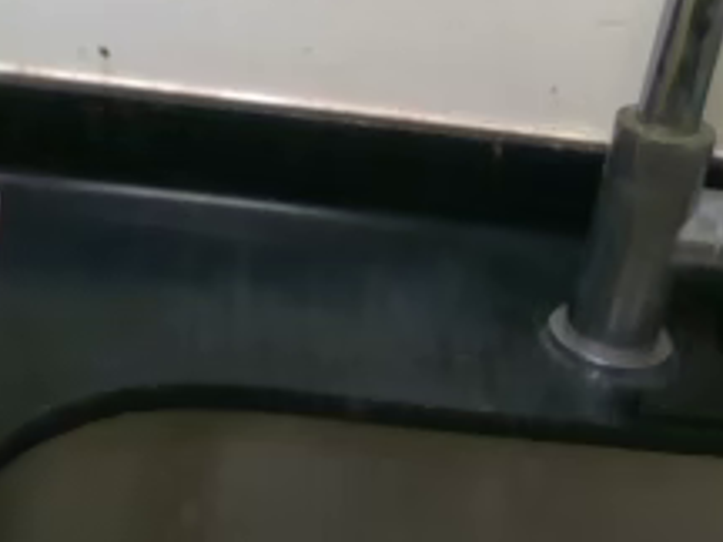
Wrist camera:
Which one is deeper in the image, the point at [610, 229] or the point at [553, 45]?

The point at [553, 45].

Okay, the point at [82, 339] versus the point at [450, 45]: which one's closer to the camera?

The point at [82, 339].

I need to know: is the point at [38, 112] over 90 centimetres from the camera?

No.

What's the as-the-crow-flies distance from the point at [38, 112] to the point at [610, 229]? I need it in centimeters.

25.6 centimetres.

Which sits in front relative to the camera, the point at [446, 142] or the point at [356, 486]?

The point at [356, 486].

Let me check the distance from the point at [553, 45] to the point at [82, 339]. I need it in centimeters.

26.9 centimetres.

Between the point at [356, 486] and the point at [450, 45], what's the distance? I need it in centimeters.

26.3 centimetres.

